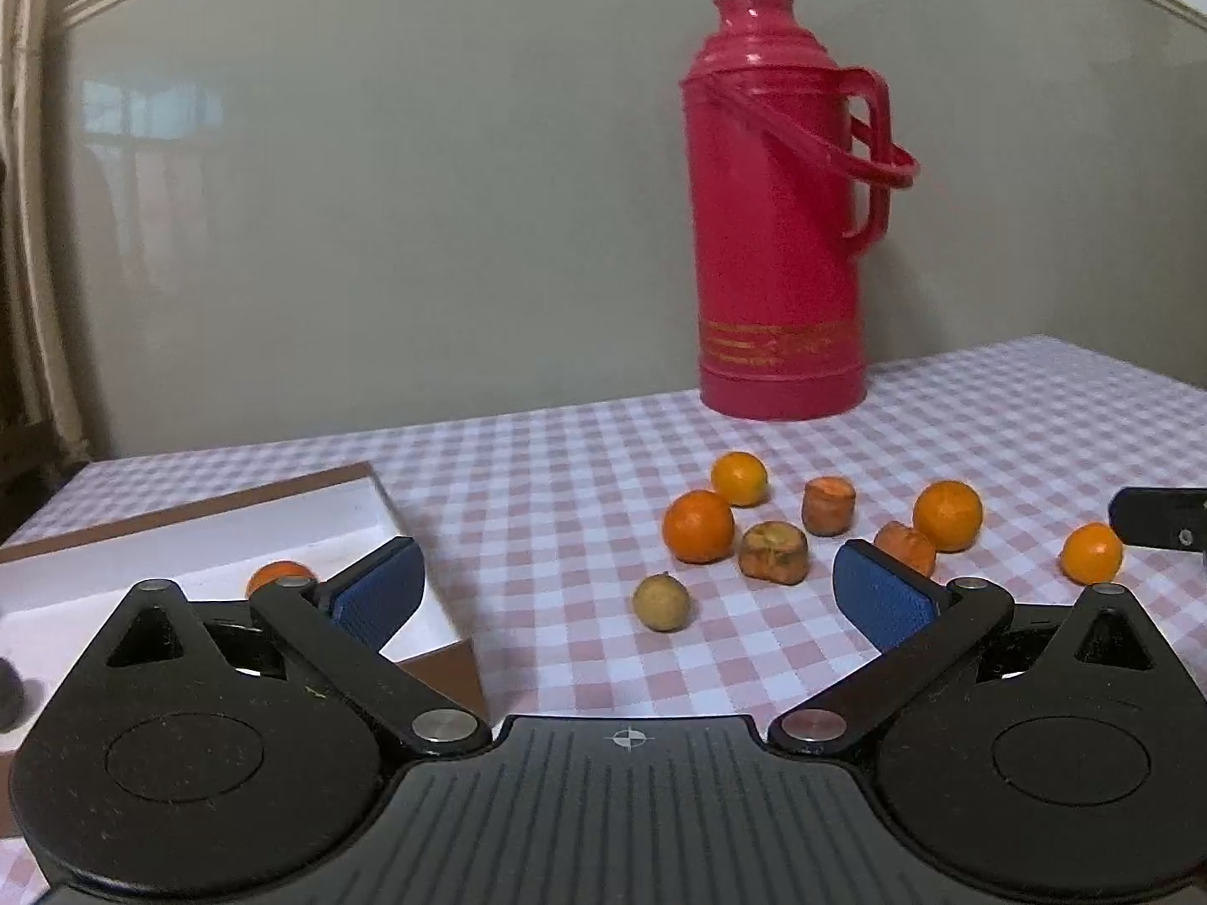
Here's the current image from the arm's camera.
Question: For my lab report, what is the width of the small tan round fruit at (660, 603), in centimetres?
Answer: about 2.6 centimetres

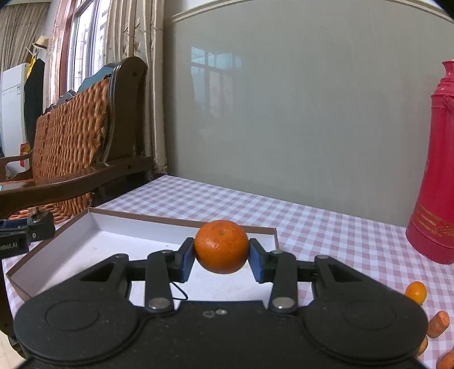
Question: For my lab report, what is the width of the small orange at (221, 242), in centimetres?
Answer: about 3.3 centimetres

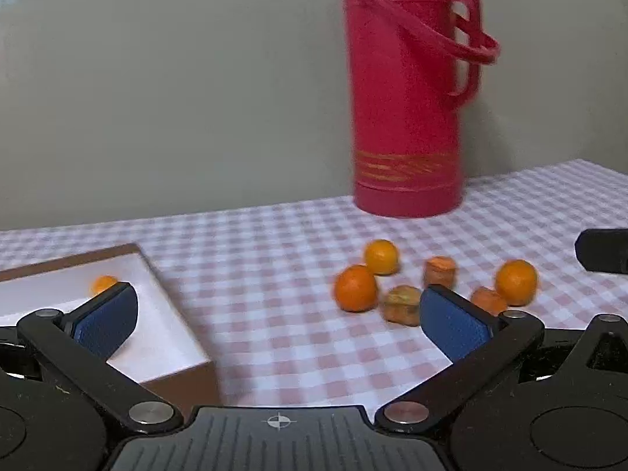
Question: For my lab report, what is the width of the orange at (355, 285), in centimetres?
Answer: about 3.5 centimetres

